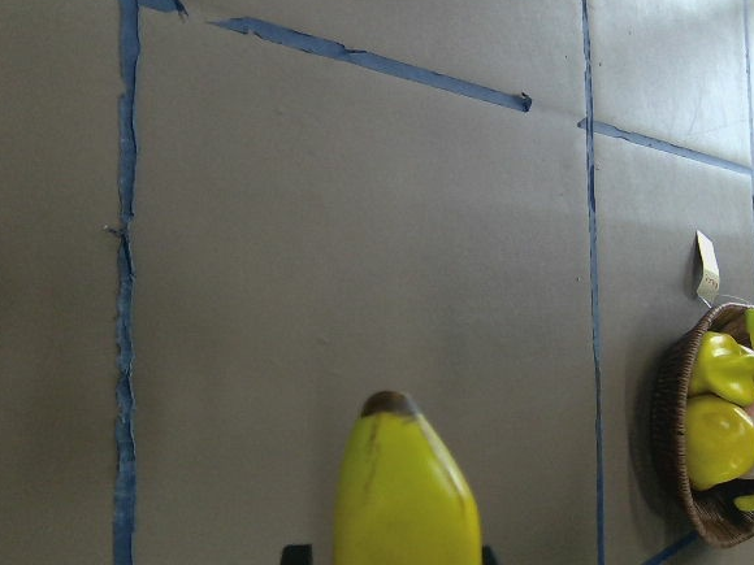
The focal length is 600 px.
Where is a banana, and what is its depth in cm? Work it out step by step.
Pixel: (406, 507)
Edge pixels: (339, 477), (463, 477)
Size in pixels = 463 − 339 = 124 px
Actual size ≈ 2.7 cm
Depth = focal length × actual size / size in pixels = 600 × 2.7 / 124 = 13.1 cm
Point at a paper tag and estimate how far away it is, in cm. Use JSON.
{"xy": [710, 282], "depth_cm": 64.1}
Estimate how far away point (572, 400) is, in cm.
48.5
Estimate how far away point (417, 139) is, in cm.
38.6
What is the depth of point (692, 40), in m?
0.665
